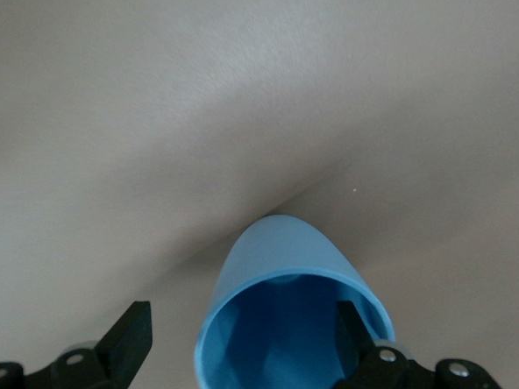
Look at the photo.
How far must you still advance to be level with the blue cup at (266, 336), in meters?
0.054m along the approach axis.

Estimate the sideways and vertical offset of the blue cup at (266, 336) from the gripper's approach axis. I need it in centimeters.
Shift 1.2cm to the right and 4.4cm down.

